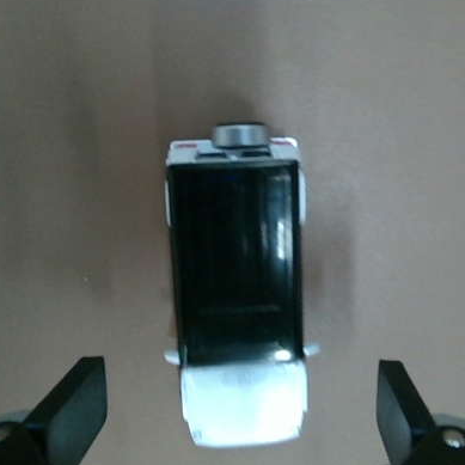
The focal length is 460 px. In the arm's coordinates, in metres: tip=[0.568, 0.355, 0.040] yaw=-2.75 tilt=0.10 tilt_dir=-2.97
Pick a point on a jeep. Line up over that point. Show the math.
Jeep: at (240, 298)
Where the gripper would land: (246, 371)
Error right in the picture ≈ -0.001 m
Error up in the picture ≈ 0.029 m
Picture right, in the arm's axes = (cos(yaw), sin(yaw)) = (cos(-2.75), sin(-2.75)) = (-0.924, -0.382)
Picture up, in the arm's axes = (-sin(yaw), cos(yaw)) = (0.382, -0.924)
Move = error right × picture right + error up × picture up = -0.001 × (-0.924, -0.382) + 0.029 × (0.382, -0.924) = (0.012, -0.026) m
New position = tip + move = (0.568, 0.355) + (0.012, -0.026) = (0.580, 0.329) m
Distance to move = √(0.012² + (-0.026)²) = 0.029 m
Lined up already (within 0.02 m)? 0.029 ≥ 0.02, so no
